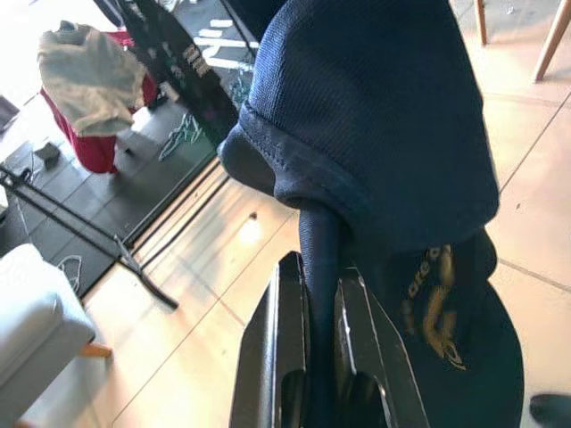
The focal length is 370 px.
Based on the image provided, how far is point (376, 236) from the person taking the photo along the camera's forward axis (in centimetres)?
10.2

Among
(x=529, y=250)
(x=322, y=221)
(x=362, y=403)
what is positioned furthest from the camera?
(x=529, y=250)

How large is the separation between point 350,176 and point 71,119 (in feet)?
3.17

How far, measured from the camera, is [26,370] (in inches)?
37.53

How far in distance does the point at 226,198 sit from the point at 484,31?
1.13 m

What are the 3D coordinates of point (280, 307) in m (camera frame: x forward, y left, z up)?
(0.075, 0.001, -0.020)

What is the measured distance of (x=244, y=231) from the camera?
4.032 feet

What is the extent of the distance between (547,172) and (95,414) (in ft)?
4.71

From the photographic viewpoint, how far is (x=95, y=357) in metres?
1.12

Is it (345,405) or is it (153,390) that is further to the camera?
(153,390)

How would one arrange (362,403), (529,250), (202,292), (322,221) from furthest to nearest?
(202,292)
(529,250)
(322,221)
(362,403)

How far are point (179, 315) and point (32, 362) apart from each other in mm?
395

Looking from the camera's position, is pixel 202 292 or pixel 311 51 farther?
pixel 202 292

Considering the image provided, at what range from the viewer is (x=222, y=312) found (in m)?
1.07

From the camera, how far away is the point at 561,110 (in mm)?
1018

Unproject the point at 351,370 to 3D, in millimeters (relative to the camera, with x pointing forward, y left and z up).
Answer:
(66, -12, -29)

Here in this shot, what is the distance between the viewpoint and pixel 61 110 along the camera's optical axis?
2.838ft

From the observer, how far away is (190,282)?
1.19 meters

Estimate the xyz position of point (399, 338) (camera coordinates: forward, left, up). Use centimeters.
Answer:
(7.1, -2.2, -2.5)

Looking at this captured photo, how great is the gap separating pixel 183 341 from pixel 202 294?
148 millimetres

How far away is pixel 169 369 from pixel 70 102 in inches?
30.16

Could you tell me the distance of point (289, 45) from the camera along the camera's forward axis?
0.10 m

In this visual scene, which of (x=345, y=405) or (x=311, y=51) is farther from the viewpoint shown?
(x=311, y=51)
